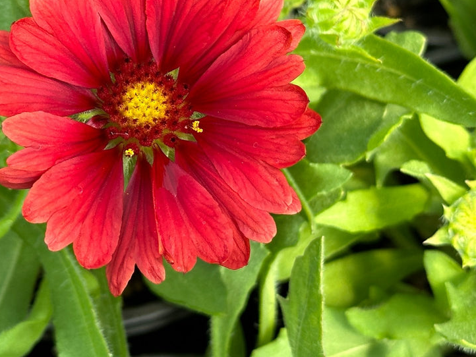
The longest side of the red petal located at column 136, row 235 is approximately 3.0 centimetres.
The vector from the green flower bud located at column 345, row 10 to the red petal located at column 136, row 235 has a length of 7.8 centimetres.
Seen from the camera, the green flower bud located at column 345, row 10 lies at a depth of 25.2 centimetres.
